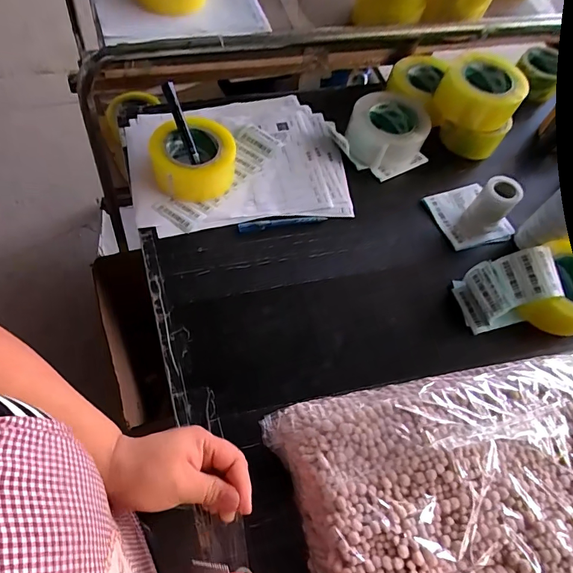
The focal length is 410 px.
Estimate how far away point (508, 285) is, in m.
0.53
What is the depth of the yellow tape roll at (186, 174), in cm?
60.9
